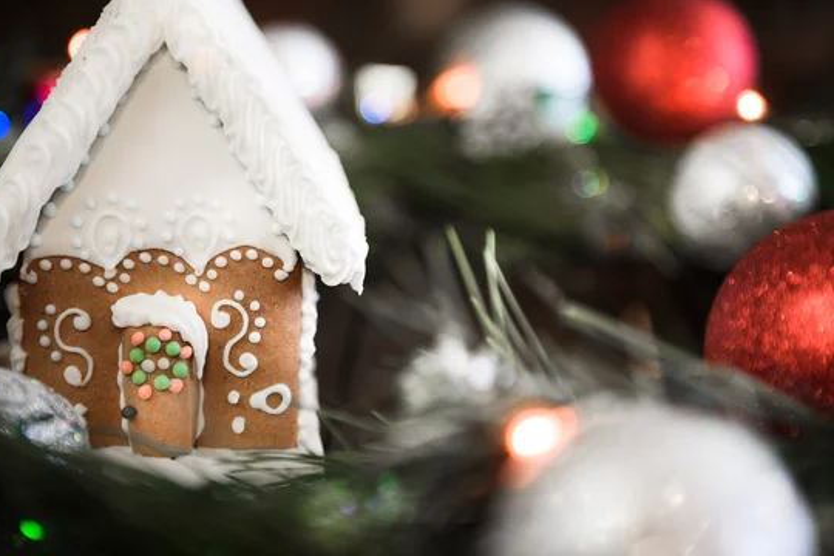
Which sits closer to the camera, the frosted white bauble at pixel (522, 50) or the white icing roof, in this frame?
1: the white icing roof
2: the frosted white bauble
1
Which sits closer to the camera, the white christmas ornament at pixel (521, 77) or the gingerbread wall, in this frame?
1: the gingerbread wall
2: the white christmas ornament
1
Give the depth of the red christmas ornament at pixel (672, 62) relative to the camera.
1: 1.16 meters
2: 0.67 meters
2
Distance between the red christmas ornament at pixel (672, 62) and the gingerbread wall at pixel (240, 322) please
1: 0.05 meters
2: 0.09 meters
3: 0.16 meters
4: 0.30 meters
4
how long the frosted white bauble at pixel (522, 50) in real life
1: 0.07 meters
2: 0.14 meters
1
